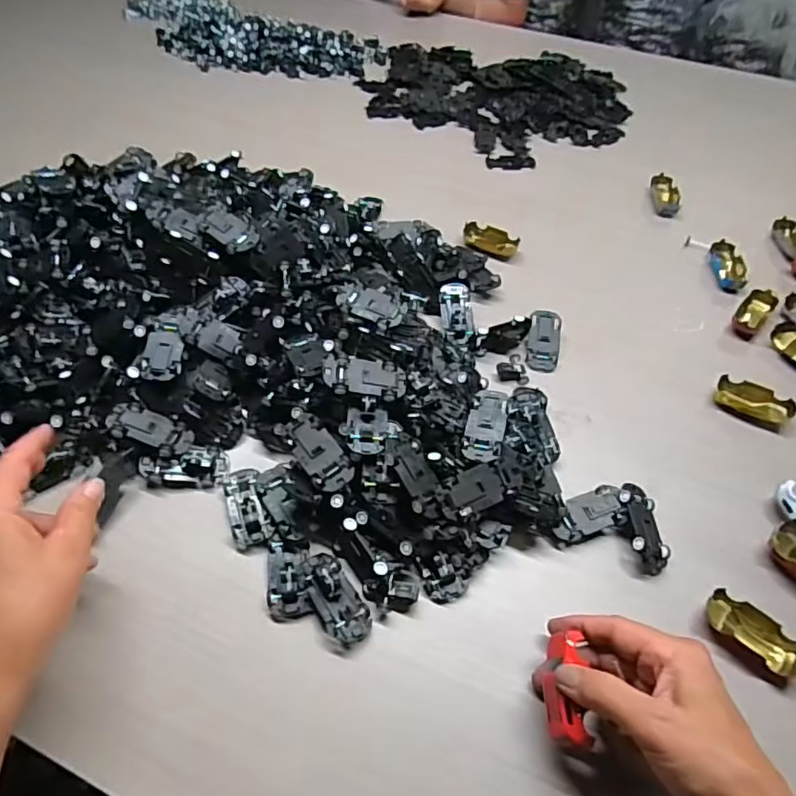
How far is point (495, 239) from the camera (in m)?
0.646
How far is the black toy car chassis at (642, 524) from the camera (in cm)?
43.7
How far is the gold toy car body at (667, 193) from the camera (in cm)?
72.1
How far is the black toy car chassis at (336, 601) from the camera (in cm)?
39.8
